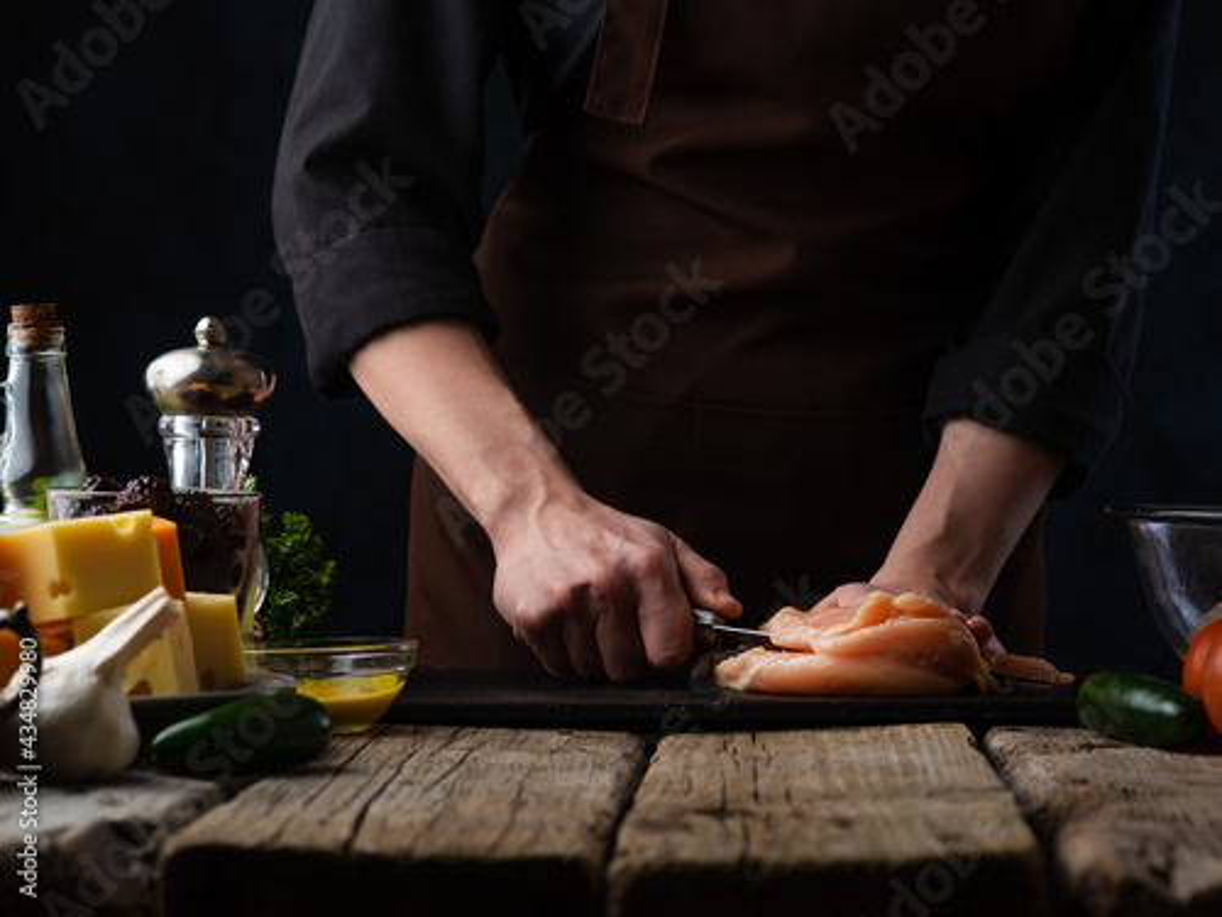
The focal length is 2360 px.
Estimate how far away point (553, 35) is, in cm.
134.2
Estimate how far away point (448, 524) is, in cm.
143.1
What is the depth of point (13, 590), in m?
0.98
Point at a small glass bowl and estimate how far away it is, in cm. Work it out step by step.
Location: (343, 673)
Opposite edges: (248, 661), (404, 681)
Apparent span = √((404 - 248)² + (681 - 661)²) = 157 px
Real span ≈ 6.9 cm
Depth = focal length · real span / apparent span = 2360 · 6.9 / 157 = 103.7 cm
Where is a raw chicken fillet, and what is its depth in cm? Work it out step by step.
Location: (878, 651)
Opposite edges: (717, 666), (1054, 666)
Apparent span = 1054 - 717 = 337 px
Real span ≈ 15.9 cm
Depth = focal length · real span / apparent span = 2360 · 15.9 / 337 = 111.3 cm
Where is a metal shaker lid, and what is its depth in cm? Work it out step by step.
Location: (208, 377)
Opposite edges: (145, 375), (274, 377)
Apparent span = √((274 - 145)² + (377 - 375)²) = 129 px
Real span ≈ 7.0 cm
Depth = focal length · real span / apparent span = 2360 · 7.0 / 129 = 128.1 cm
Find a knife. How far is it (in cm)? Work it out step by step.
Location: (736, 634)
Opposite edges: (697, 629), (1069, 683)
Apparent span = √((1069 - 697)² + (683 - 629)²) = 376 px
Real span ≈ 18.6 cm
Depth = focal length · real span / apparent span = 2360 · 18.6 / 376 = 116.7 cm
